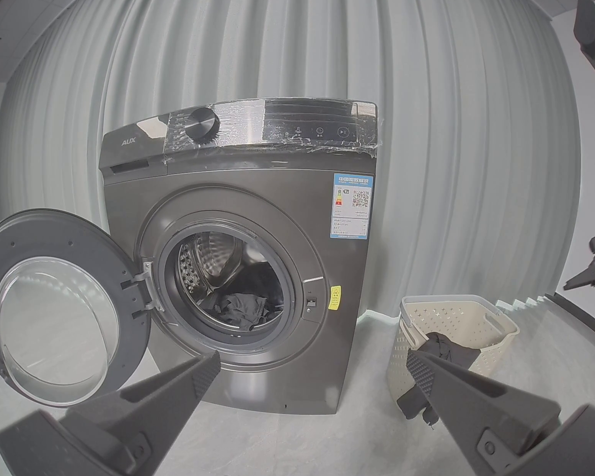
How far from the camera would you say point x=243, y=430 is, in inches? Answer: Roughly 17.7 inches
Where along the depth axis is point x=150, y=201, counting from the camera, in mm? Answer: Roughly 360 millimetres
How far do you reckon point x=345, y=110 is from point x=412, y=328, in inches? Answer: Roughly 22.1 inches
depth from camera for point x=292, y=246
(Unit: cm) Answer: Roughly 36.9 centimetres
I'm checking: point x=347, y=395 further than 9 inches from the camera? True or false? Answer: True
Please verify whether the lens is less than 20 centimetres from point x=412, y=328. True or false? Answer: False
